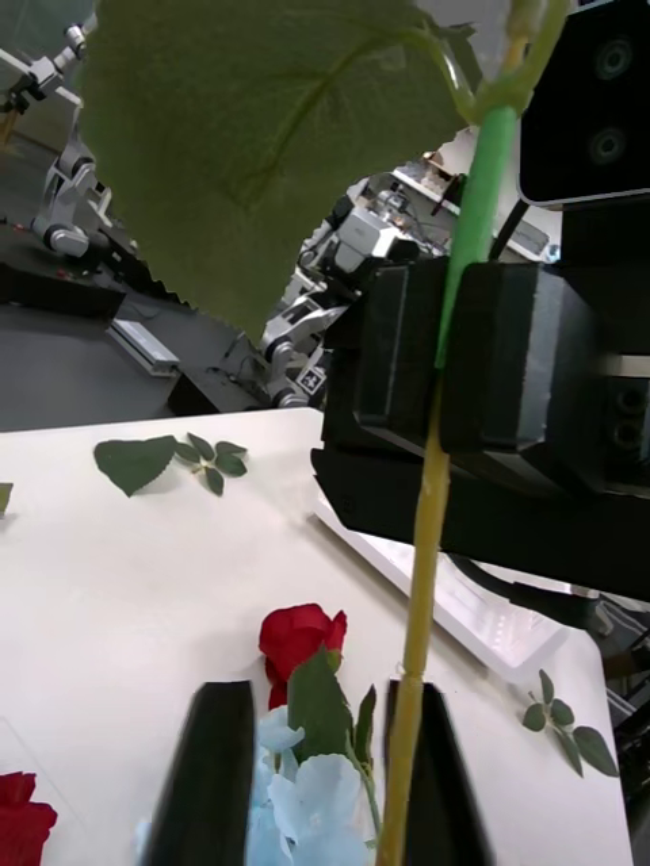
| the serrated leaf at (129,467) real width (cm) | 7 |
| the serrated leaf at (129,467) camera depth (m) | 0.57 |
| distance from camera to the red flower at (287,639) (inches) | 17 |
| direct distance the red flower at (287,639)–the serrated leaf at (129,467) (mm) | 260 |
